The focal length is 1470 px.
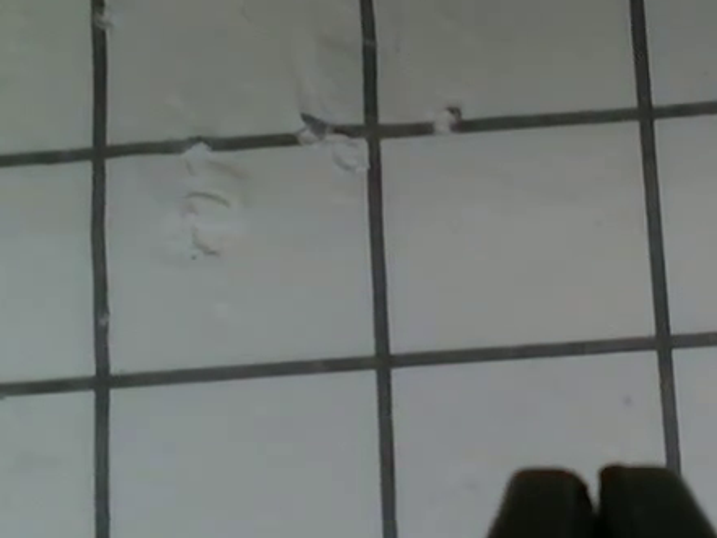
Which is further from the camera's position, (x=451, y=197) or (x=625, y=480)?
(x=451, y=197)

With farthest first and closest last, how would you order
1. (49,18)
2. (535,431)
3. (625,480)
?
(49,18) > (535,431) > (625,480)

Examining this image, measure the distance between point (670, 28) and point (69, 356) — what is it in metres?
0.120

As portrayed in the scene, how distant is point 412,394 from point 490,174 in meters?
0.041

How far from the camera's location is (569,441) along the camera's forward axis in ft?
0.822

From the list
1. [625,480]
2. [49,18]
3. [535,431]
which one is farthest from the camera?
[49,18]

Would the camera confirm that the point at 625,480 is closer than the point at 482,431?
Yes

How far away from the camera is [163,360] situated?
26.4cm

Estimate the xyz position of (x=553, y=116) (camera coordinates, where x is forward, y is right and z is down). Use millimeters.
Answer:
(257, 34, -27)

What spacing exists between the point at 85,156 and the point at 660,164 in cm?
10.2

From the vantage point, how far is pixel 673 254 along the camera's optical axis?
25.1cm

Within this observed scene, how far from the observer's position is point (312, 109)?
26.4 cm

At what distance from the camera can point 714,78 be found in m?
0.253

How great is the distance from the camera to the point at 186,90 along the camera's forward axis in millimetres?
268

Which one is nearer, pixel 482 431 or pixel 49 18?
pixel 482 431

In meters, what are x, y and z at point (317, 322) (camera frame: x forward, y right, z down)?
(0.260, -0.007, 0.009)

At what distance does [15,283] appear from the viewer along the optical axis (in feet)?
0.884

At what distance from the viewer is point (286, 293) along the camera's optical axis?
26.1 cm

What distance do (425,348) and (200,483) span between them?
0.044 meters

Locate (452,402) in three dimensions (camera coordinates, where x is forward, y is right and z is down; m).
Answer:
(0.254, 0.016, 0.023)

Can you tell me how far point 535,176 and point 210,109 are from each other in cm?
5.9

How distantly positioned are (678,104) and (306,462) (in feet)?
0.294

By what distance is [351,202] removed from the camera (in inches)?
10.29
